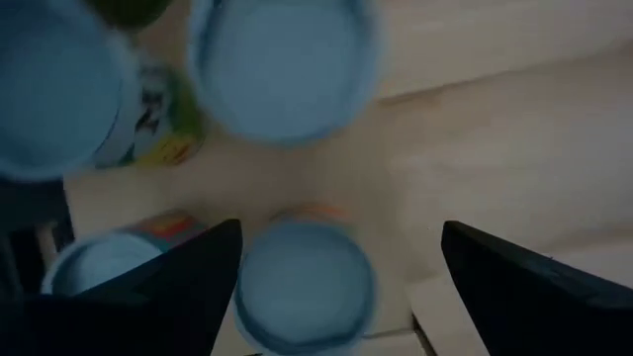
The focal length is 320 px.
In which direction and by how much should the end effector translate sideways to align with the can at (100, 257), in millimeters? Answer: Left by 111 mm.
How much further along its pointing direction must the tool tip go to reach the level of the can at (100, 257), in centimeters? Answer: Approx. 2.9 cm.
